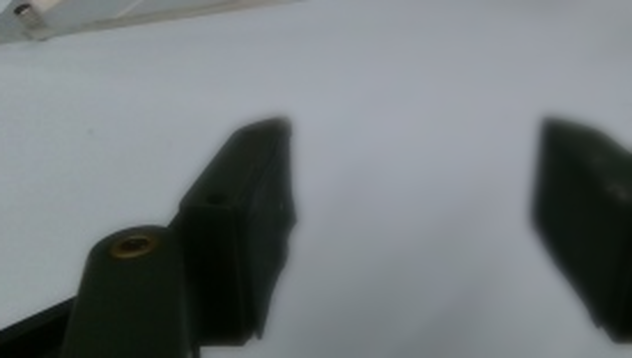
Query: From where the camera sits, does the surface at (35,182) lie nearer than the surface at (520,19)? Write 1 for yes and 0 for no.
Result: 1
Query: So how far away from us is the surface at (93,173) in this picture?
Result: 19.5 centimetres.
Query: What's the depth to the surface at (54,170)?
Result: 19.8 centimetres.
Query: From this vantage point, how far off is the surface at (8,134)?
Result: 21.1 centimetres.
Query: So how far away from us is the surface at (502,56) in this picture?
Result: 21.4 centimetres.
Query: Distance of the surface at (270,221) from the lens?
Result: 9.2 centimetres.
